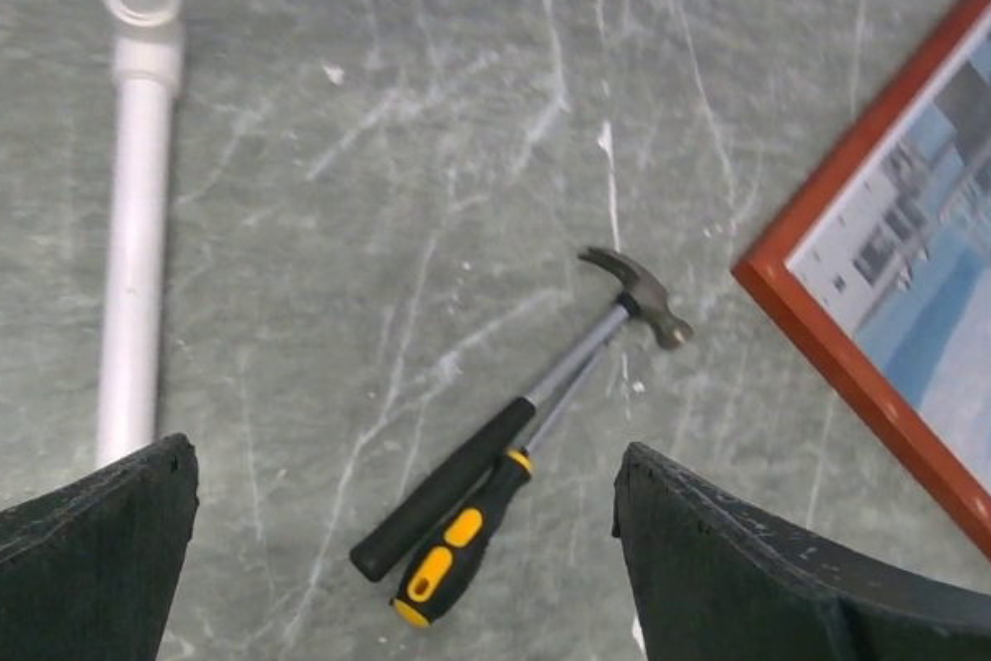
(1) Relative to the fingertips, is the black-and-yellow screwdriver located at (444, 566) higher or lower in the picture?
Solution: lower
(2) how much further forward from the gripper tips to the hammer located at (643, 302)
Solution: about 220 mm
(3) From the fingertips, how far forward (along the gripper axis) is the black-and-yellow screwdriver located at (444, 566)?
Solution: about 64 mm
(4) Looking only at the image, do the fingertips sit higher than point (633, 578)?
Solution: yes
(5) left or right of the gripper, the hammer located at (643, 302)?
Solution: right
